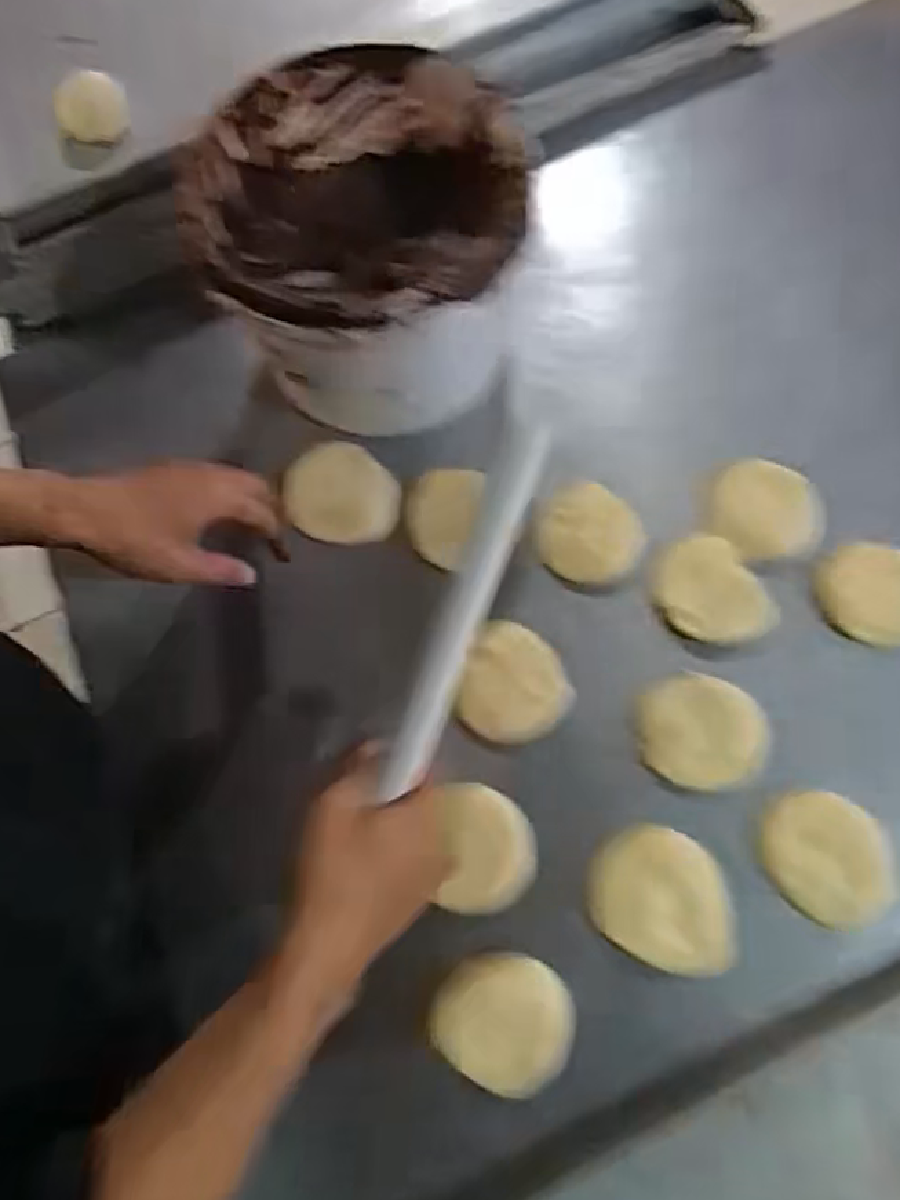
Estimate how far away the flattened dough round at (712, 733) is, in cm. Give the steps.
Edges: (636, 733), (771, 733)
True size ≈ 8.6 cm
Apparent size = 771 - 636 = 135 px
Focal length ≈ 840 px
Depth = focal length * true size / apparent size = 840 * 8.6 / 135 = 53.5 cm
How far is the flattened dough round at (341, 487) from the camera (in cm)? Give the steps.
Edges: (280, 493), (402, 493)
True size ≈ 9.1 cm
Apparent size = 402 - 280 = 122 px
Depth = focal length * true size / apparent size = 840 * 9.1 / 122 = 62.7 cm
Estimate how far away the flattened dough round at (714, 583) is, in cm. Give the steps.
Edges: (669, 544), (753, 641)
True size ≈ 8.7 cm
Apparent size = sqrt((753 - 669)^2 + (641 - 544)^2) = 128 px
Depth = focal length * true size / apparent size = 840 * 8.7 / 128 = 57.1 cm
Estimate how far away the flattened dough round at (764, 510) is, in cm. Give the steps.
Edges: (704, 510), (825, 511)
True size ≈ 8.7 cm
Apparent size = sqrt((825 - 704)^2 + (511 - 510)^2) = 121 px
Depth = focal length * true size / apparent size = 840 * 8.7 / 121 = 60.4 cm
